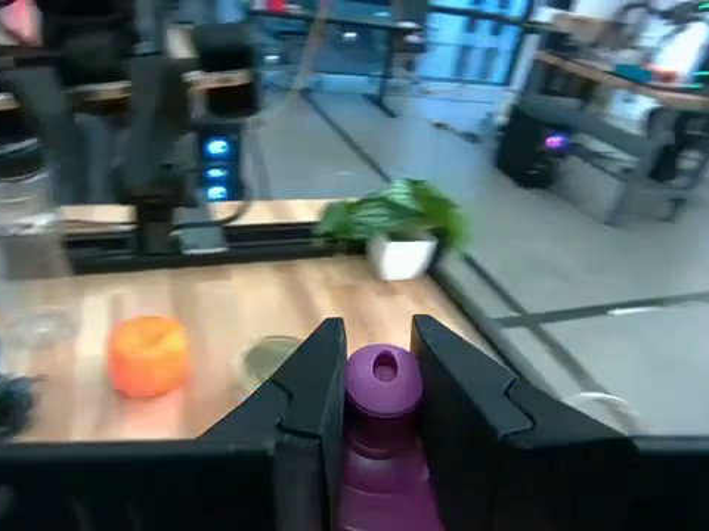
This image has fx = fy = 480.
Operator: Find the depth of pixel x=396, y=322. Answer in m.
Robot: ~0.61 metres.
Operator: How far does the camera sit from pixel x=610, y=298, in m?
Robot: ~2.39 metres.
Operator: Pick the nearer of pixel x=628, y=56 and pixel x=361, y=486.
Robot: Pixel x=361, y=486.
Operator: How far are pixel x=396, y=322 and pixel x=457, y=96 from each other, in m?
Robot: ~5.02 metres.
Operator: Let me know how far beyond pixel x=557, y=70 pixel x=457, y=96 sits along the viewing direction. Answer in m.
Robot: ~1.63 metres.
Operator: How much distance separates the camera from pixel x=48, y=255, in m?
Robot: ~0.44 metres.
